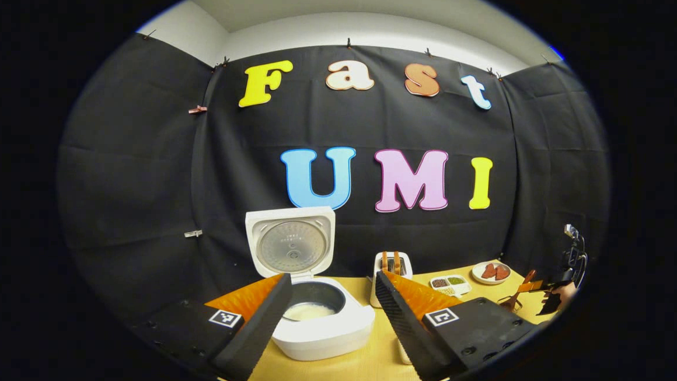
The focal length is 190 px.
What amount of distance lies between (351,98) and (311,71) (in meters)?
0.280

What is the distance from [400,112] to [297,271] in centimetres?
83.3

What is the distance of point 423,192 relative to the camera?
783 millimetres

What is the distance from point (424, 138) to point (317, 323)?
0.855 m

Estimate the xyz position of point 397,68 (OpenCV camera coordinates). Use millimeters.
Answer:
(319, -724, 750)

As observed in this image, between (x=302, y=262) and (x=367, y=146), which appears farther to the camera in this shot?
(x=367, y=146)

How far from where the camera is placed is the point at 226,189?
31.14 inches

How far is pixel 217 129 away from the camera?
759 millimetres

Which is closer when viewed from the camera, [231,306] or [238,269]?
[231,306]

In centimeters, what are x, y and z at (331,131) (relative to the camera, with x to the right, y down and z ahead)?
(-3.0, -29.3, 77.9)

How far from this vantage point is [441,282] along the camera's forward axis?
0.608 m

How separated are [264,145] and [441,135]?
0.827m

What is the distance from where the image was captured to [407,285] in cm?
11.1

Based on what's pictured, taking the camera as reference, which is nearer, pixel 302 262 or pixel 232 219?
pixel 302 262

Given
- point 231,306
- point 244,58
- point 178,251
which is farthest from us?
point 244,58

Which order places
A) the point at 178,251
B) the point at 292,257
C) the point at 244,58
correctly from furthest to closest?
the point at 244,58
the point at 178,251
the point at 292,257

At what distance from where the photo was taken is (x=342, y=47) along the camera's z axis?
0.754 meters

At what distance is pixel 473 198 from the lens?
75.7cm

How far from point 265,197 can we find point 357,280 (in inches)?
23.70

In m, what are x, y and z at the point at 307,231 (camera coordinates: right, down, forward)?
(-0.082, 0.128, 0.491)

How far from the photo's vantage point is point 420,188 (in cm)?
77.7

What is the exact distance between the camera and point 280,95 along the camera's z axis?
770mm

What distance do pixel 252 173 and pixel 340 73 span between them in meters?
0.702
